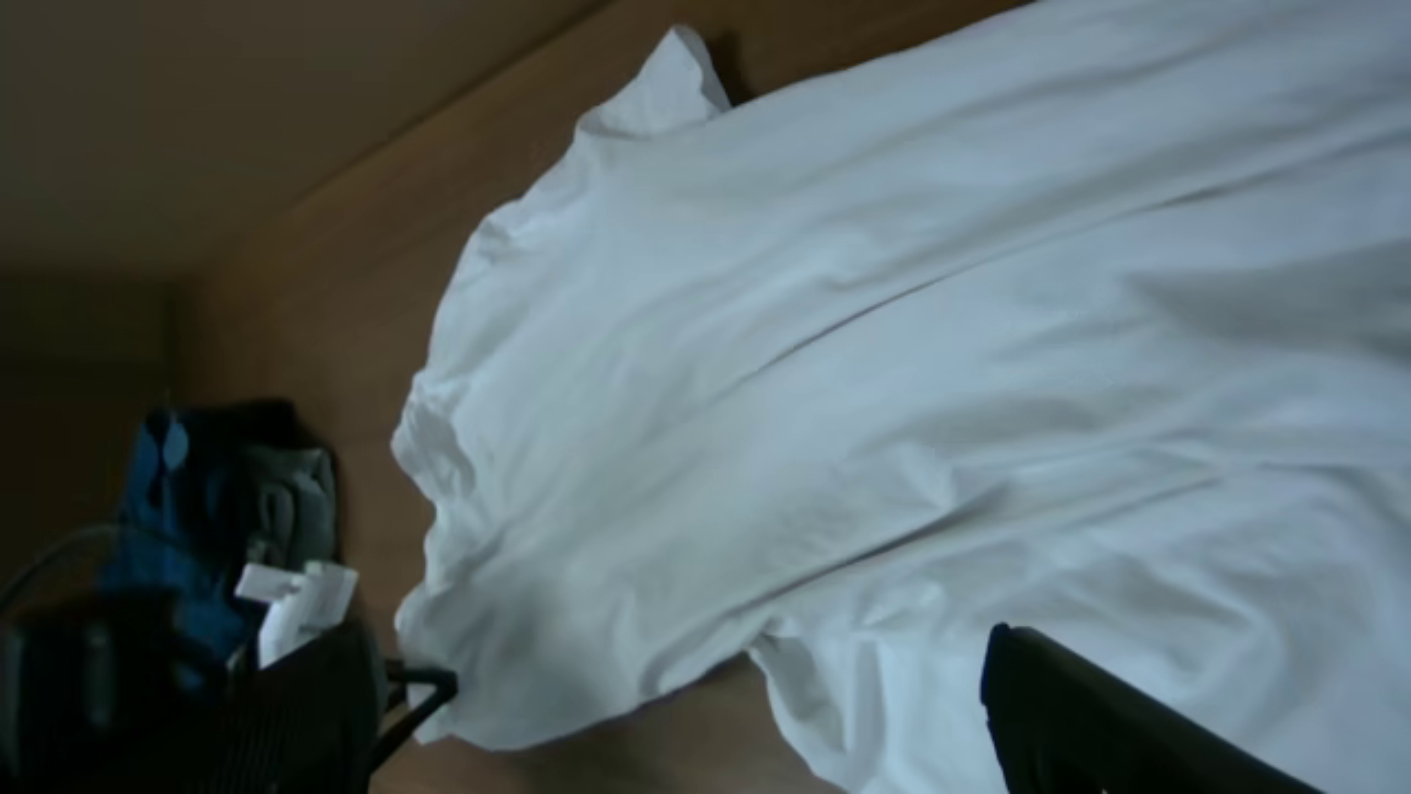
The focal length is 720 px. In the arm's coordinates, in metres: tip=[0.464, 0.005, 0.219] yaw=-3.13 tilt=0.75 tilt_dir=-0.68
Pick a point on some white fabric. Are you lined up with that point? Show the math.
White fabric: at (918, 362)
Going straight down, the gripper lands at: (1039, 496)
Offset right in the image ≈ -0.049 m
Offset up in the image ≈ 0.055 m
Image right, in the arm's axes = (cos(yaw), sin(yaw)) = (cos(-3.13), sin(-3.13)) = (-1.000, -0.012)
Image up, in the arm's axes = (-sin(yaw), cos(yaw)) = (0.012, -1.000)
Move = offset right * image right + offset up * image up = -0.049 * (-1.000, -0.012) + 0.055 * (0.012, -1.000) = (0.050, -0.054) m
Target = tip + move = (0.464, 0.005) + (0.050, -0.054) = (0.514, -0.049) m
Length of the move = sqrt(0.050^2 + (-0.054)^2) = 0.074 m
Lined up (within 0.02 m)? 0.074 >= 0.02, so no
